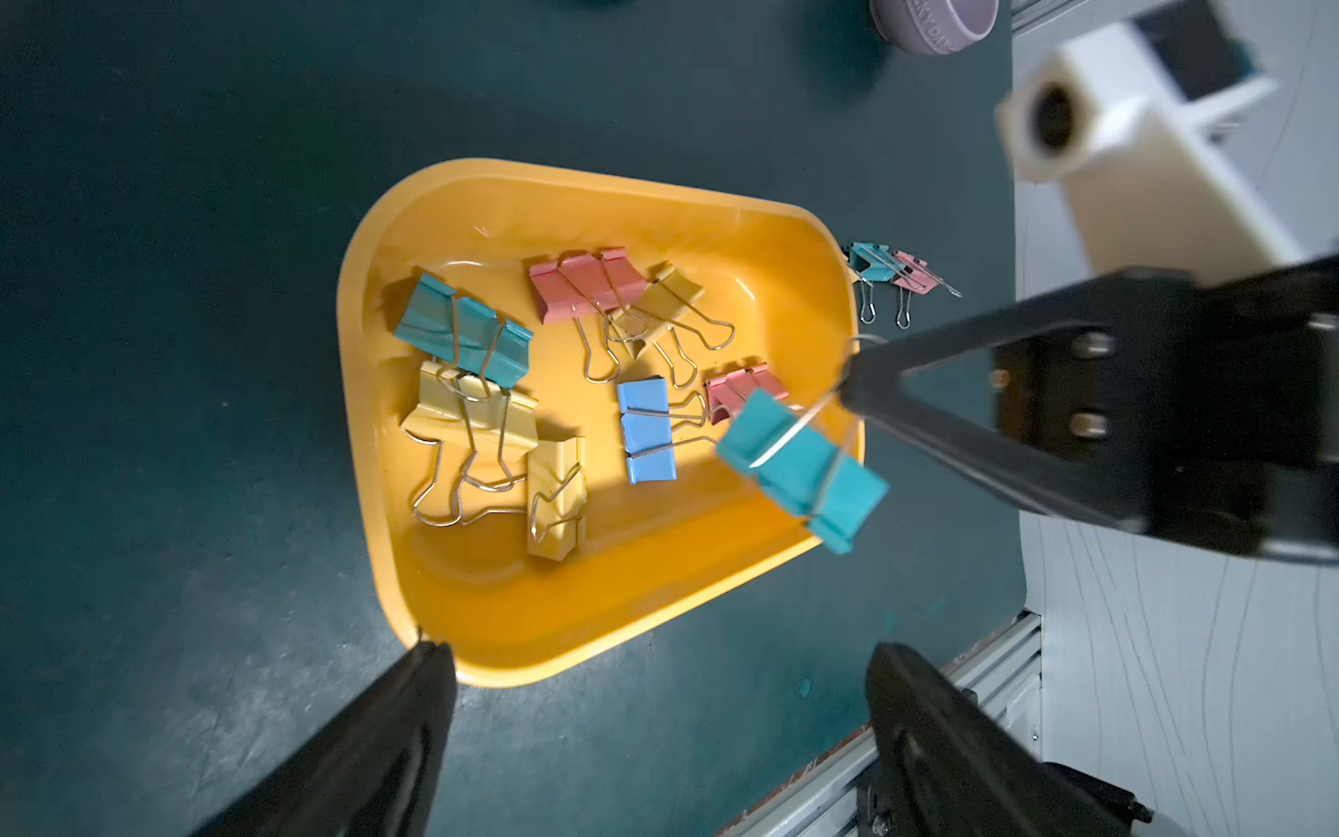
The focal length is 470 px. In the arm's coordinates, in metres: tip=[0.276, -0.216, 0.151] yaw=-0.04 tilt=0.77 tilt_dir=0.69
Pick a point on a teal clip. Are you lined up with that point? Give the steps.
Teal clip: pixel (800, 464)
Spot straight below the gripper: (481, 533)
Gap right in the picture: about 0.057 m
Gap up in the picture: about 0.035 m
Picture right, in the arm's axes = (cos(yaw), sin(yaw)) = (cos(-0.04), sin(-0.04)) = (0.999, -0.040)
Picture up, in the arm's axes = (-sin(yaw), cos(yaw)) = (0.040, 0.999)
Move = gap right * picture right + gap up * picture up = 0.057 * (0.999, -0.040) + 0.035 * (0.040, 0.999) = (0.058, 0.033) m
Target = tip + move = (0.276, -0.216) + (0.058, 0.033) = (0.334, -0.183) m
Length of the move = sqrt(0.058^2 + 0.033^2) = 0.067 m
Lined up (within 0.02 m)? 0.067 >= 0.02, so no
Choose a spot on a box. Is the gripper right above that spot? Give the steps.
Box: pixel (448, 579)
Spot straight below the gripper: (481, 533)
Gap right in the picture: about -0.014 m
Gap up in the picture: about -0.016 m
Picture right, in the arm's axes = (cos(yaw), sin(yaw)) = (cos(-0.04), sin(-0.04)) = (0.999, -0.040)
Picture up, in the arm's axes = (-sin(yaw), cos(yaw)) = (0.040, 0.999)
Move = gap right * picture right + gap up * picture up = -0.014 * (0.999, -0.040) + (-0.016) * (0.040, 0.999) = (-0.015, -0.015) m
Target = tip + move = (0.276, -0.216) + (-0.015, -0.015) = (0.261, -0.231) m
Length of the move = sqrt((-0.015)^2 + (-0.015)^2) = 0.021 m
Lined up (within 0.02 m)? 0.021 >= 0.02, so no
